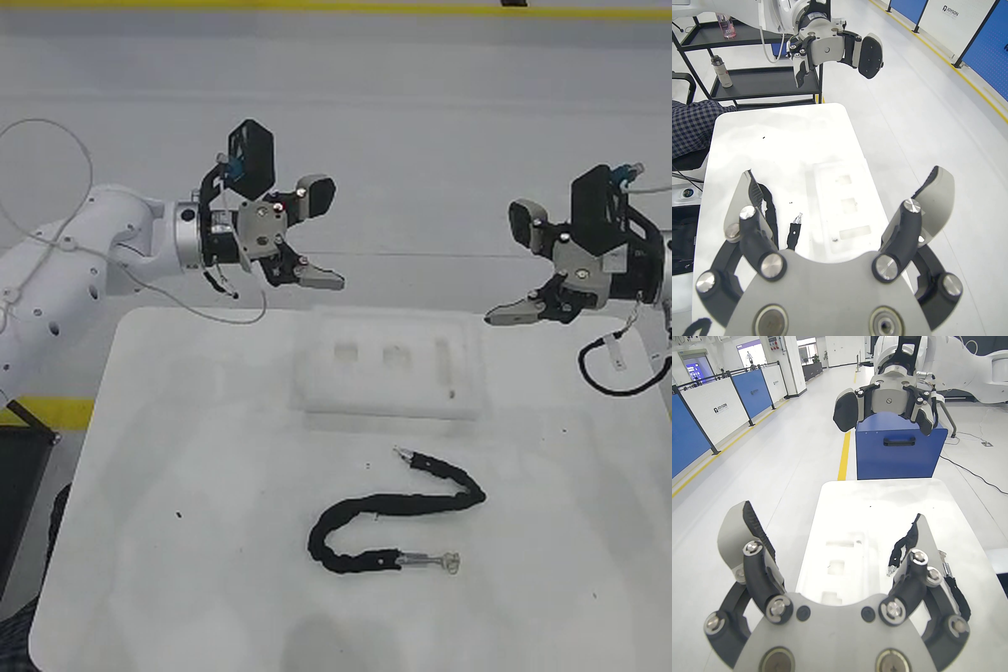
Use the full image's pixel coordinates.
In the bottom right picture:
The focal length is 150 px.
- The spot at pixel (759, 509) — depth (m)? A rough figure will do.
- Around 1.60m.
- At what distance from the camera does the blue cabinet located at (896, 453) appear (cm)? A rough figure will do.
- Around 75cm.
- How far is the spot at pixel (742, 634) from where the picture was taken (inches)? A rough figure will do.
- Around 2in.
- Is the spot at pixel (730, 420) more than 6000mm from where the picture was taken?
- No.
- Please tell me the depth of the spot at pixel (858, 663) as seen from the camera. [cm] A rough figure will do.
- Around 4cm.
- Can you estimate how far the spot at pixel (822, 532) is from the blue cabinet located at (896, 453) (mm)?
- Around 527mm.
